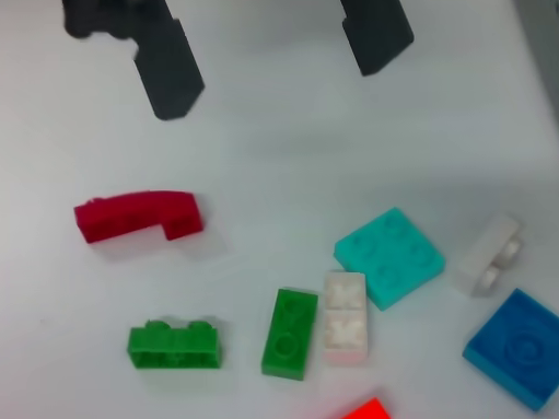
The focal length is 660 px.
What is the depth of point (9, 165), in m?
0.30
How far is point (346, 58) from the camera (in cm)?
32.7
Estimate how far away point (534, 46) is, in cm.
29.9
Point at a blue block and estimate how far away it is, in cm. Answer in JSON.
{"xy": [526, 349], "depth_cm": 23.2}
